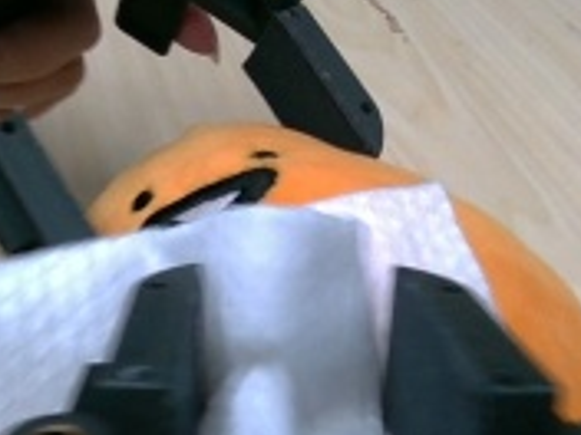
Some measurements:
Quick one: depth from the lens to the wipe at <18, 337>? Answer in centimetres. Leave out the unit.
9.1
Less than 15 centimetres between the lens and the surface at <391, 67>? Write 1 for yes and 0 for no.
0
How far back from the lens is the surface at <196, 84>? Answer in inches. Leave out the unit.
13.1
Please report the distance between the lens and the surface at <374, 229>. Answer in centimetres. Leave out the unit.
10.7
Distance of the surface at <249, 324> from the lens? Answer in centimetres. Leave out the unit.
8.7
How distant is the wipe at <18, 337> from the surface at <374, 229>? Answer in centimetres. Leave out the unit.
5.2
